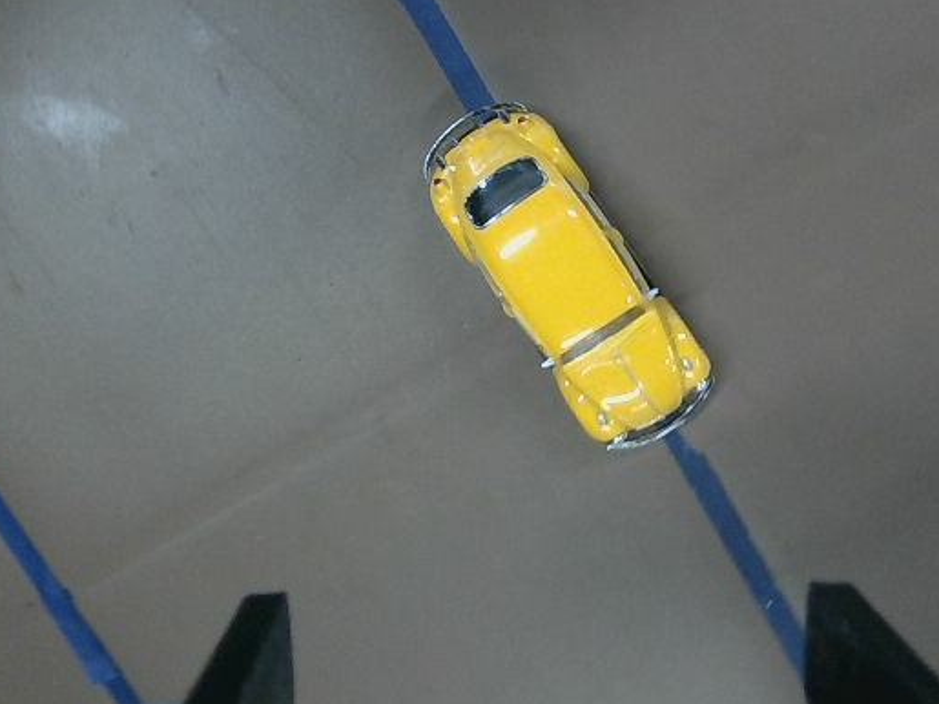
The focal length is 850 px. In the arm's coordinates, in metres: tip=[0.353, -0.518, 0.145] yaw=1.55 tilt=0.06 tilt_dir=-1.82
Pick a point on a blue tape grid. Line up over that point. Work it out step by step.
Blue tape grid: at (433, 15)
Going straight down, the gripper lands at: (535, 419)
Offset right in the image ≈ -0.033 m
Offset up in the image ≈ 0.142 m
Image right, in the arm's axes = (cos(yaw), sin(yaw)) = (cos(1.55), sin(1.55)) = (0.021, 1.000)
Image up, in the arm's axes = (-sin(yaw), cos(yaw)) = (-1.000, 0.021)
Move = offset right × image right + offset up × image up = -0.033 × (0.021, 1.000) + 0.142 × (-1.000, 0.021) = (-0.143, -0.030) m
New position = tip + move = (0.353, -0.518) + (-0.143, -0.030) = (0.210, -0.548) m
Distance to move = √((-0.143)² + (-0.030)²) = 0.146 m
Already lined up (within 0.02 m)? 0.146 ≥ 0.02, so no
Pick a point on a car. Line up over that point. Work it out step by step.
Car: at (515, 203)
Going straight down, the gripper lands at: (535, 419)
Offset right in the image ≈ -0.006 m
Offset up in the image ≈ 0.078 m
Image right, in the arm's axes = (cos(yaw), sin(yaw)) = (cos(1.55), sin(1.55)) = (0.021, 1.000)
Image up, in the arm's axes = (-sin(yaw), cos(yaw)) = (-1.000, 0.021)
Move = offset right × image right + offset up × image up = -0.006 × (0.021, 1.000) + 0.078 × (-1.000, 0.021) = (-0.078, -0.004) m
New position = tip + move = (0.353, -0.518) + (-0.078, -0.004) = (0.275, -0.522) m
Distance to move = √((-0.078)² + (-0.004)²) = 0.078 m
Already lined up (within 0.02 m)? 0.078 ≥ 0.02, so no
